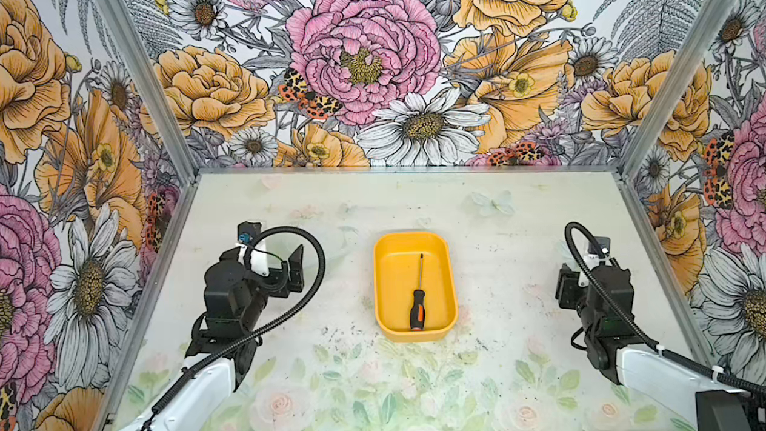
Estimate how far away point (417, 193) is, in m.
1.195
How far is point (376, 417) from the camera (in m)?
0.839
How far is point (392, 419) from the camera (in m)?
0.835
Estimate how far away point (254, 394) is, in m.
0.864
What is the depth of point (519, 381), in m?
0.881
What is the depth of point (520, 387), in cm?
87.1
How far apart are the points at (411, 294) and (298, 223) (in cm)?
34.3
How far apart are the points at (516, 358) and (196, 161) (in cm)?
95.6
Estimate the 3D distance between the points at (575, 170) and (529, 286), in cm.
43.1
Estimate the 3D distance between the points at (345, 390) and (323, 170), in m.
0.622
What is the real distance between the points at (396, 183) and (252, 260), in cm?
54.8
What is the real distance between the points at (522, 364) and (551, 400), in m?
0.081
